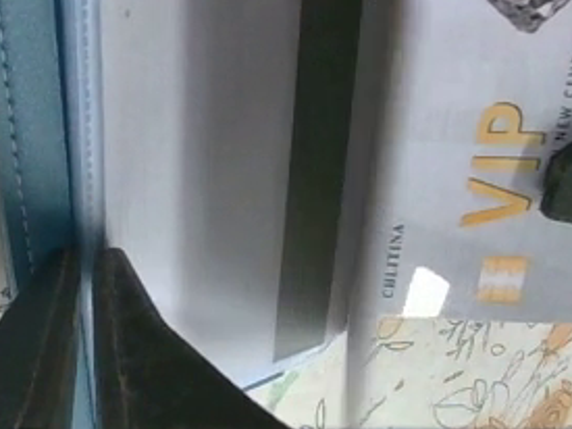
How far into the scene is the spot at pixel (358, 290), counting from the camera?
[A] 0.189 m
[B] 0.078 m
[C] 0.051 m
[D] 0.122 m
A
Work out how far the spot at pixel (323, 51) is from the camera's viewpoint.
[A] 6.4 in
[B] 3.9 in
A
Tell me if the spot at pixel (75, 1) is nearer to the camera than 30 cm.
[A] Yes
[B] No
A
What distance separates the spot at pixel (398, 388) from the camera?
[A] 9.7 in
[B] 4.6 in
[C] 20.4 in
A
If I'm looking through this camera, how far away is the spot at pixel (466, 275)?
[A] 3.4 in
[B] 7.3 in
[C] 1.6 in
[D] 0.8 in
B
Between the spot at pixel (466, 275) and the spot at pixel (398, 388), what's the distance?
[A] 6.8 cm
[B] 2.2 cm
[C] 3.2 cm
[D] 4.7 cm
A
